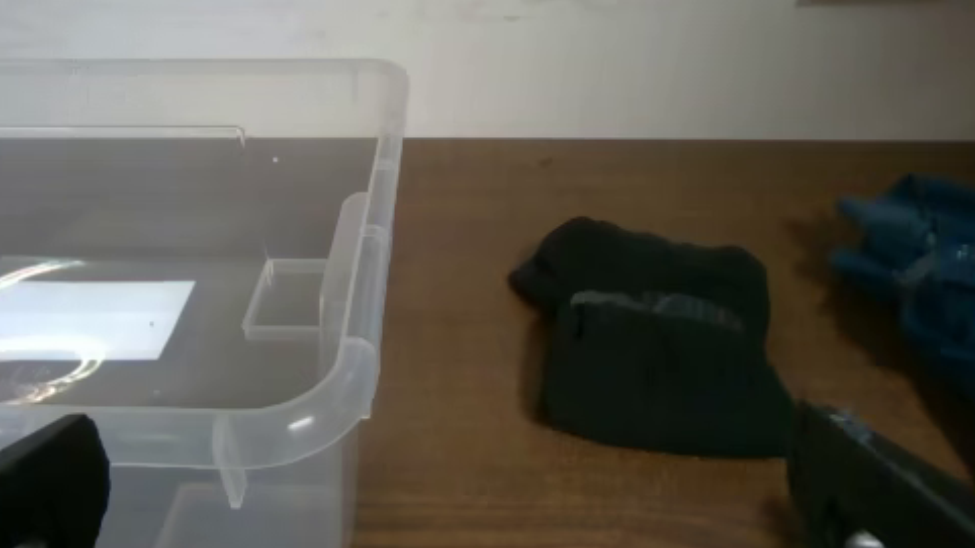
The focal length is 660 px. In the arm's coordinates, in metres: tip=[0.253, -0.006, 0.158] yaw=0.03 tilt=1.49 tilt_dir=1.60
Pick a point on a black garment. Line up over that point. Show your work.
Black garment: pixel (662, 383)
Where the gripper would land: below the image
Error right in the image ≈ 0.113 m
Error up in the image ≈ 0.165 m
Image right, in the arm's axes = (cos(yaw), sin(yaw)) = (cos(0.03), sin(0.03)) = (1.000, 0.030)
Image up, in the arm's axes = (-sin(yaw), cos(yaw)) = (-0.030, 1.000)
Move = error right × image right + error up × image up = 0.113 × (1.000, 0.030) + 0.165 × (-0.030, 1.000) = (0.108, 0.168) m
Target = tip + move = (0.253, -0.006) + (0.108, 0.168) = (0.361, 0.162) m
Length of the move = √(0.108² + 0.168²) = 0.200 m
Lined up already (within 0.02 m)? 0.200 ≥ 0.02, so no
